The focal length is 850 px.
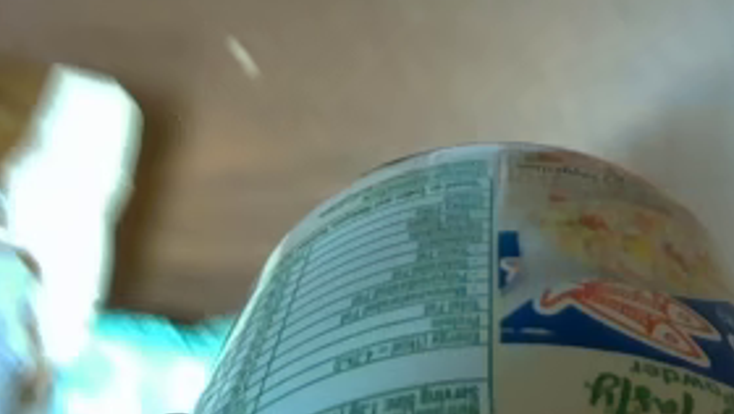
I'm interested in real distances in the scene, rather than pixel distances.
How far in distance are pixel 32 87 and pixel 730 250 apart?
0.276 meters

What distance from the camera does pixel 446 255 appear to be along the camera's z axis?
80 millimetres

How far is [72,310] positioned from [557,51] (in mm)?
203

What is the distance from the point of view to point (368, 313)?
0.254 ft

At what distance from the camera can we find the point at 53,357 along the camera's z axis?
0.348 m

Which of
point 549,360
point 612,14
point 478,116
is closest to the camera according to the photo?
point 549,360

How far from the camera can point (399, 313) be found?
0.075 metres

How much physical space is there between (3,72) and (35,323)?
0.362ft

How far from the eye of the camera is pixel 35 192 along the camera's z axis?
1.128 ft

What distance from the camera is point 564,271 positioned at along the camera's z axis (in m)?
0.076

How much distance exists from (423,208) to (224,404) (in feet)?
0.087

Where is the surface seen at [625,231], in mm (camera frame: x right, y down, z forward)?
(26, 3, 84)

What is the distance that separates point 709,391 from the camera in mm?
66

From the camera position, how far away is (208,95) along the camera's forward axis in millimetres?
359

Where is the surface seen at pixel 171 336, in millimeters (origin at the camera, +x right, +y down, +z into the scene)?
(-71, 48, 344)

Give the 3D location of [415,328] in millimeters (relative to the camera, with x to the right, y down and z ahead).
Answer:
(4, 10, 73)

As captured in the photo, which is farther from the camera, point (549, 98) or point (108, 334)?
point (108, 334)

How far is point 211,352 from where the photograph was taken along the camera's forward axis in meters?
0.334

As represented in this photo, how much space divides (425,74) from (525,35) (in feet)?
0.134

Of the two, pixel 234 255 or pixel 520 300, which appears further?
pixel 234 255

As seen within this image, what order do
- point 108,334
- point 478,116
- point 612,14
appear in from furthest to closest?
point 108,334 > point 478,116 > point 612,14

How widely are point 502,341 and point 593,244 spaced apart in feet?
0.057
